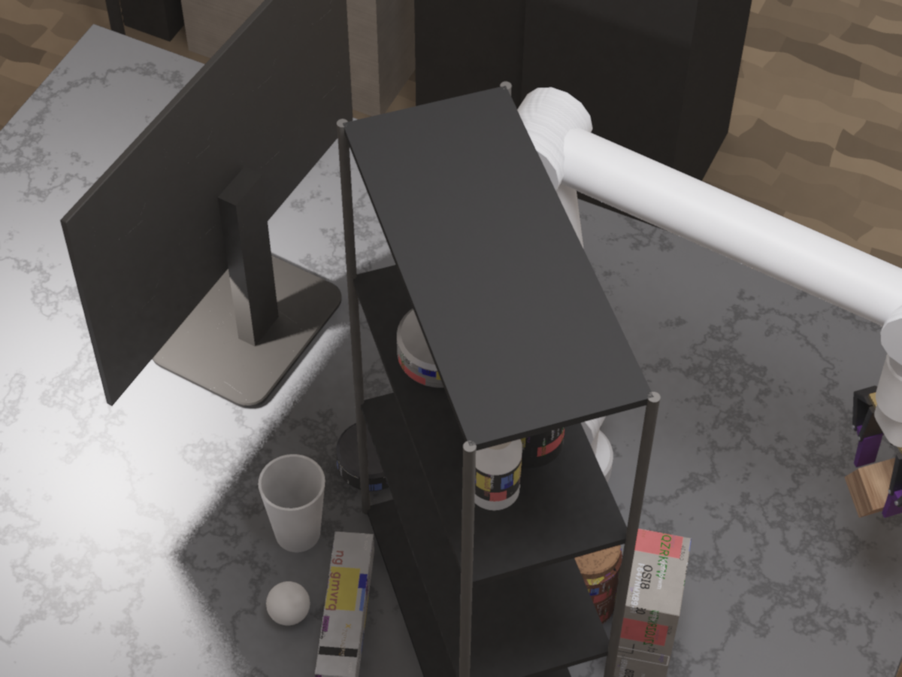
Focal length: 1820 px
**Estimate the distance from the camera to the cup @ column 292, row 491.**
Approximately 7.0 feet.

**Would the box @ column 652, row 605 be more than 10 feet from the camera in this shot? Reply YES or NO.**
NO.

**What depth would a depth sensor at the camera report for the ball @ column 288, row 603?**
Approximately 6.7 feet.

**How far is the monitor @ column 216, row 214 to the ball @ column 288, row 603?**
Approximately 1.5 feet.

**What's the depth of the monitor @ column 216, row 214 in this frame?**
Approximately 6.9 feet.

**What's the distance to the spot at column 612, row 596 from the camera position?**
Approximately 6.7 feet.

**the depth at the spot at column 391, row 573?**
Approximately 6.9 feet.

**Tell me the distance from the viewpoint to the spot at column 690, row 643.**
Approximately 6.8 feet.

